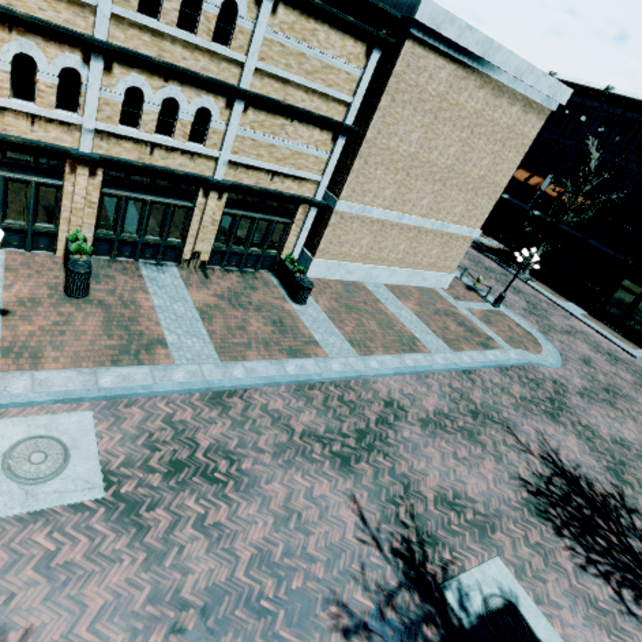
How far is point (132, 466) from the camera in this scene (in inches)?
335

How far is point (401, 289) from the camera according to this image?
21.4 meters

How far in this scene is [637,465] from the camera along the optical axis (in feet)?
53.7

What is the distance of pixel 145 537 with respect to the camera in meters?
7.57

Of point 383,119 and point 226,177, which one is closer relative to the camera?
point 226,177

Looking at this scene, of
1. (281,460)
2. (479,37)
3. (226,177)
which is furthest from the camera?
(479,37)

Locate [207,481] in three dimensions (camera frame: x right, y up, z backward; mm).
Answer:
(-2312, -3232, -8916)

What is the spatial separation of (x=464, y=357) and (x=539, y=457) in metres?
4.57

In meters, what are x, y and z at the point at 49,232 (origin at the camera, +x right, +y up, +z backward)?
(-8.09, 2.65, -12.38)

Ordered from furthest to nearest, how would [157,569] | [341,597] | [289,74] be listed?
[289,74]
[341,597]
[157,569]

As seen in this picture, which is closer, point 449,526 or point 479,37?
point 449,526

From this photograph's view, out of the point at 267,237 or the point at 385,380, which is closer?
the point at 385,380

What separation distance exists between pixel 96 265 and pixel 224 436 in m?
7.28

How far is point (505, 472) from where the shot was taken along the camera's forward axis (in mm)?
13053

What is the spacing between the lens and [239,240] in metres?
16.0

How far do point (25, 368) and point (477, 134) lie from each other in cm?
1812

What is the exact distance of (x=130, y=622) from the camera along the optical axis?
6.55 meters

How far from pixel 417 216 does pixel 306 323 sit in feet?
26.5

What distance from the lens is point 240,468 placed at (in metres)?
9.50

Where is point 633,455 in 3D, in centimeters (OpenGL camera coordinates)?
(1124, -482, -1683)

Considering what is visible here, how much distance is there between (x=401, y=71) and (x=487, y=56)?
3.61 metres

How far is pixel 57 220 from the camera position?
1229cm

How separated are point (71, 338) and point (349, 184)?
36.4ft
